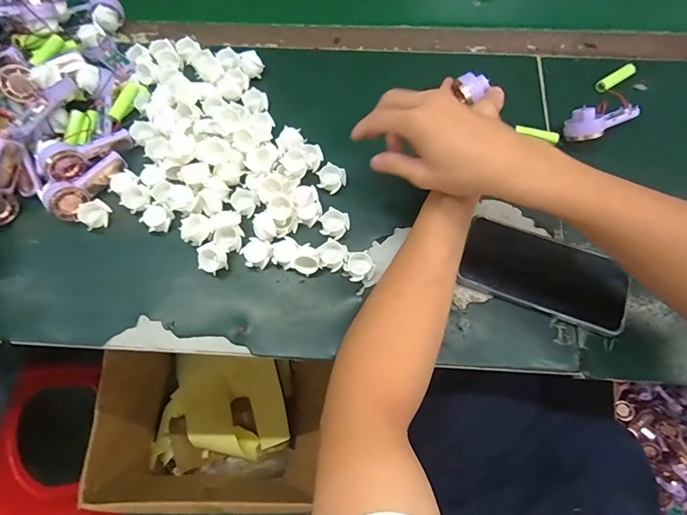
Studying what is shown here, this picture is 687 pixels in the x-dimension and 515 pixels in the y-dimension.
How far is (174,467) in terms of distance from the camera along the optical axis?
2.961ft

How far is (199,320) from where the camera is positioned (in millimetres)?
396

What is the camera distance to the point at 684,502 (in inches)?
31.29

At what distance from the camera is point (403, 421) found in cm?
30.2

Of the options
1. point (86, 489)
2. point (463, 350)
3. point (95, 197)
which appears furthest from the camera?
point (86, 489)

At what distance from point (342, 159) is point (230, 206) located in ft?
0.729

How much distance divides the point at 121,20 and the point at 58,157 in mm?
234

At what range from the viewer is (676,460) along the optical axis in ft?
2.678

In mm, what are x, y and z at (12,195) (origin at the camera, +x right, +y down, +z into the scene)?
(-364, -69, 424)

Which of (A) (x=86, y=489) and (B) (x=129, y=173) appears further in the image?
(A) (x=86, y=489)

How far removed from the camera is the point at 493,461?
0.422m

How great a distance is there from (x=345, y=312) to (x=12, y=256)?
372mm

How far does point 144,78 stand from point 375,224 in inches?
13.44

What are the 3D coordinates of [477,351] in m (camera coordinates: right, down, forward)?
(0.133, 0.094, 0.382)

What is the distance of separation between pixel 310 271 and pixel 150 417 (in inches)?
25.59

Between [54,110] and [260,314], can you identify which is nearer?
[260,314]

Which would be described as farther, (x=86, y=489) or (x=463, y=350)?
(x=86, y=489)

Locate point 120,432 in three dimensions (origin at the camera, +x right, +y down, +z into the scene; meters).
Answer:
(-0.407, 0.319, 0.703)

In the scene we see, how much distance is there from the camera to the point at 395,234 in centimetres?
42.0

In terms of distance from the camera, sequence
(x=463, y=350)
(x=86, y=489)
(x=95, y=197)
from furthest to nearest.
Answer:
(x=86, y=489) → (x=95, y=197) → (x=463, y=350)

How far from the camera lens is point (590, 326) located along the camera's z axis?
37.9 centimetres

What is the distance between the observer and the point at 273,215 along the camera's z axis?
400 mm

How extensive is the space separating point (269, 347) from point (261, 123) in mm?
258
